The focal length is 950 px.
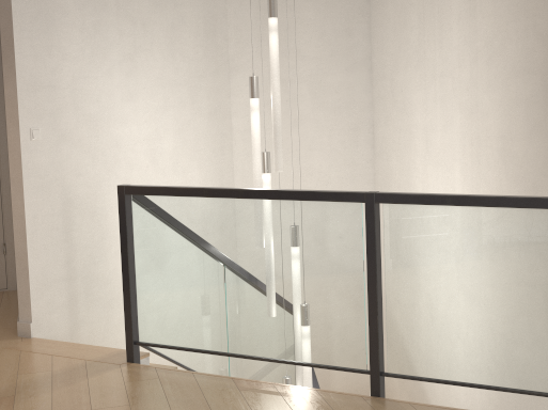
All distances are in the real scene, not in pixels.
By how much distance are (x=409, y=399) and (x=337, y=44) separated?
118 inches

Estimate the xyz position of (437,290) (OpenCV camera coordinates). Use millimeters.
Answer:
(764, 402, 4393)

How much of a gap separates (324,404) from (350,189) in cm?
377

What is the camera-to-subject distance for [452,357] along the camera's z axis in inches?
173

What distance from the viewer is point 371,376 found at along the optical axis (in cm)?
462

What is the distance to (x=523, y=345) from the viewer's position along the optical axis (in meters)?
4.20

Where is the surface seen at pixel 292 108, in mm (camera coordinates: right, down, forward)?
(155, -811, 7937)

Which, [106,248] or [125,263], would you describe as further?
[106,248]

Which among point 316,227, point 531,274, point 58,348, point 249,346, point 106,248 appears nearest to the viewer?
point 531,274

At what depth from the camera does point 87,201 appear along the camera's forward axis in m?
6.46

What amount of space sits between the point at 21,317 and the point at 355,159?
3203 mm

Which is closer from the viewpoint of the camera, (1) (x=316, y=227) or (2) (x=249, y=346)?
(1) (x=316, y=227)

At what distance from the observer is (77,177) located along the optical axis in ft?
20.9

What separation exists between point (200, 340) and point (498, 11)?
8.63ft

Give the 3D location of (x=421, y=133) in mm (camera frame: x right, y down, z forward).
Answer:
(1104, -532, 7019)

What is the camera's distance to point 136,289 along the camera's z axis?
17.8ft

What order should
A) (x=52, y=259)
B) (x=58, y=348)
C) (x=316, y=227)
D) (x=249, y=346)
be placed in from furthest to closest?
(x=52, y=259) > (x=58, y=348) > (x=249, y=346) > (x=316, y=227)

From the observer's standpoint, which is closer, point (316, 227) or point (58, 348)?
point (316, 227)

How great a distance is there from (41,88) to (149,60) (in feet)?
3.51

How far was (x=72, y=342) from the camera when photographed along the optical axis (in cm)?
639

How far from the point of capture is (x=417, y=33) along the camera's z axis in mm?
6964

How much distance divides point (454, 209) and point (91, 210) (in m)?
3.00

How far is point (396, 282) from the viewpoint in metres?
4.50
